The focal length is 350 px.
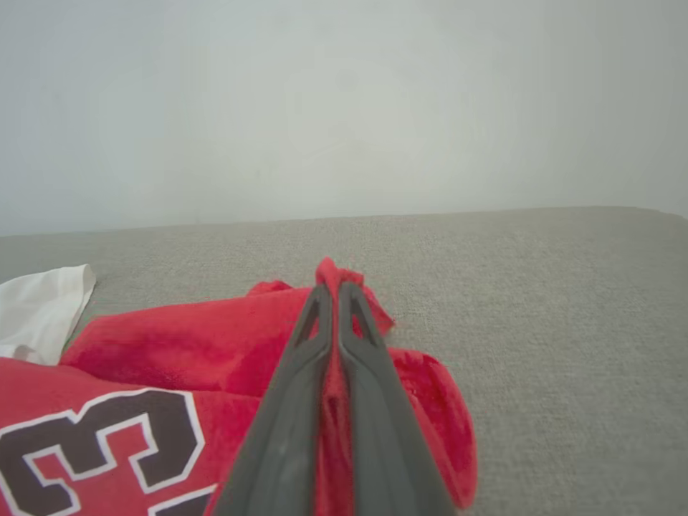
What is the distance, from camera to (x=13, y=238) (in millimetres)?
419

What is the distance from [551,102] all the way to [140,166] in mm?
559

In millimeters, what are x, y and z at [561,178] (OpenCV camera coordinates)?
(297, -108, 477)

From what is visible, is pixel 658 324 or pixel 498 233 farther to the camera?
pixel 498 233

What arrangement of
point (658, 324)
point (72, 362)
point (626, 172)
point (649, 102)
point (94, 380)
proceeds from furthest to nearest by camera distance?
point (626, 172)
point (649, 102)
point (658, 324)
point (72, 362)
point (94, 380)

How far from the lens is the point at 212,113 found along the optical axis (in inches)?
18.77

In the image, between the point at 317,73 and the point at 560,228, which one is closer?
the point at 560,228

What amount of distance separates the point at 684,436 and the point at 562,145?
0.402 meters

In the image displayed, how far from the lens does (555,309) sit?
0.226 meters

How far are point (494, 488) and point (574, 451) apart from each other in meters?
0.044

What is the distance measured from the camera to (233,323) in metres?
0.177

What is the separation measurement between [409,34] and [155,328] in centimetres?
41.3

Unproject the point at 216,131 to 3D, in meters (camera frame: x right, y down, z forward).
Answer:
(-0.171, -0.170, 0.489)

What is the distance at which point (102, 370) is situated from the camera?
177 millimetres

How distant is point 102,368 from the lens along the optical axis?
0.581 feet

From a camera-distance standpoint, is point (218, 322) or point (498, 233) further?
point (498, 233)

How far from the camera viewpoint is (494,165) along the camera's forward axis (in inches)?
18.82

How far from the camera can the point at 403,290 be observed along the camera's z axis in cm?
25.2

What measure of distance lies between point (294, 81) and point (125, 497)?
1.470 ft

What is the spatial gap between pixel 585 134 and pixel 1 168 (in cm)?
84.3

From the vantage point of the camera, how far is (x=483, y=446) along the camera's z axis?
0.154 meters

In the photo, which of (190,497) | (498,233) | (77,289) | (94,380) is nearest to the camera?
(190,497)

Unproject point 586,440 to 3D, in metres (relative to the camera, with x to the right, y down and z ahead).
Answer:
(0.114, 0.085, 0.152)
